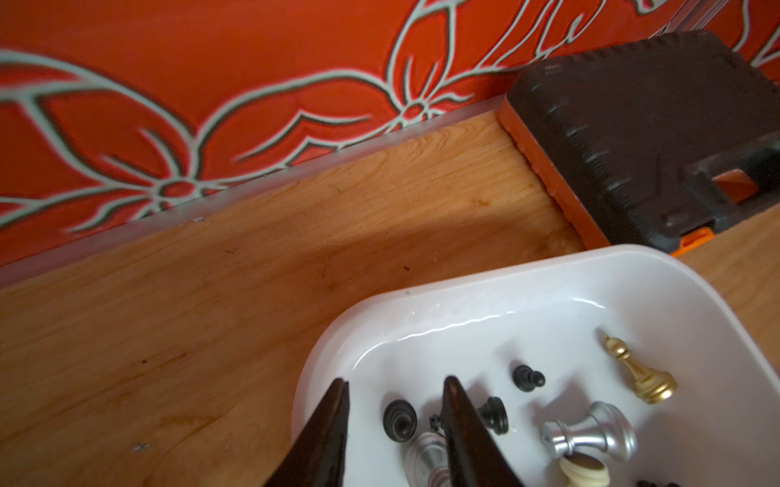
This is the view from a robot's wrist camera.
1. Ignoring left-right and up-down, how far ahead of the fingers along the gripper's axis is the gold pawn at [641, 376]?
6 cm
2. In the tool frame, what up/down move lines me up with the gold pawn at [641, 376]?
down by 8 cm
